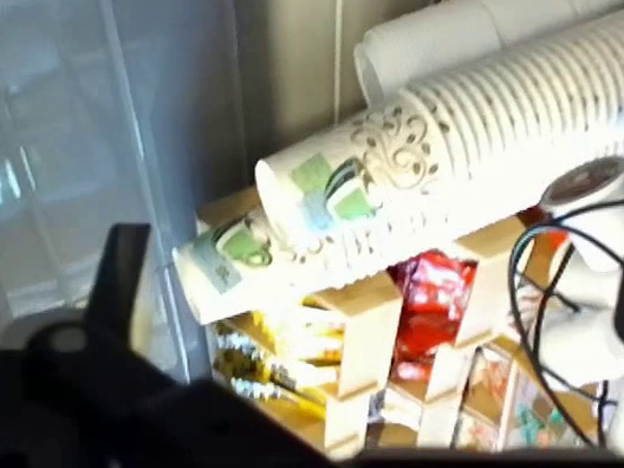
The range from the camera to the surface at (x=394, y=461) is 9.9 cm.
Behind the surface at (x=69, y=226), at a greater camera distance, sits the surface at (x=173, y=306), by 16.9 cm.
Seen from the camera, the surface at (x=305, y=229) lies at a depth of 58.4 cm.
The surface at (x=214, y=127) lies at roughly 79.2 cm from the camera.
